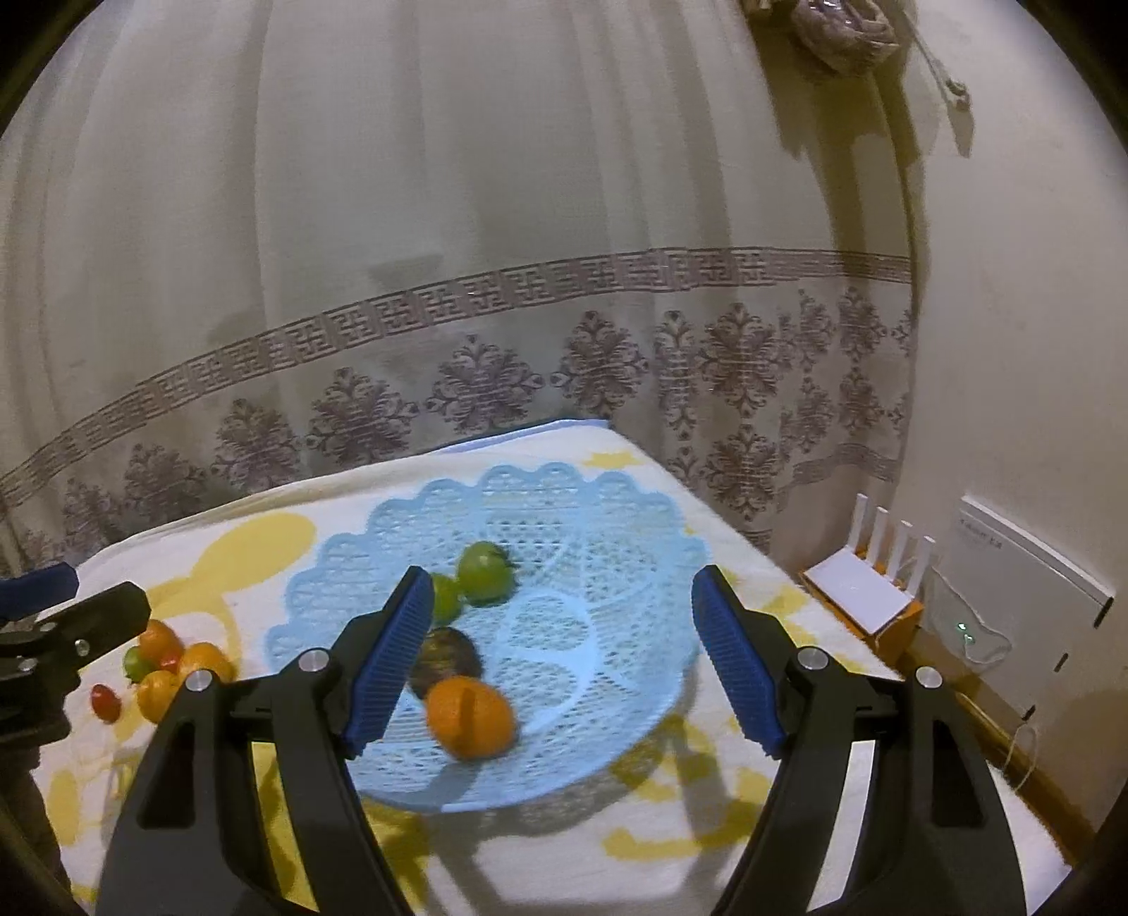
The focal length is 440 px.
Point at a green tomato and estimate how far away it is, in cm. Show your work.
Position in the image: (487, 580)
Opposite edges: (476, 543), (491, 601)
Span in pixels = √((491 - 476)² + (601 - 543)²) = 60 px
Physical span ≈ 3.5 cm
Depth = focal length · physical span / span in pixels = 440 · 3.5 / 60 = 25.7 cm
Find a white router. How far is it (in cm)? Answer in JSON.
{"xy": [871, 596], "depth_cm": 68.3}
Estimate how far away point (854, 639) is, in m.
0.172
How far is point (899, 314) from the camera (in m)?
0.569
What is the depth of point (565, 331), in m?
0.514
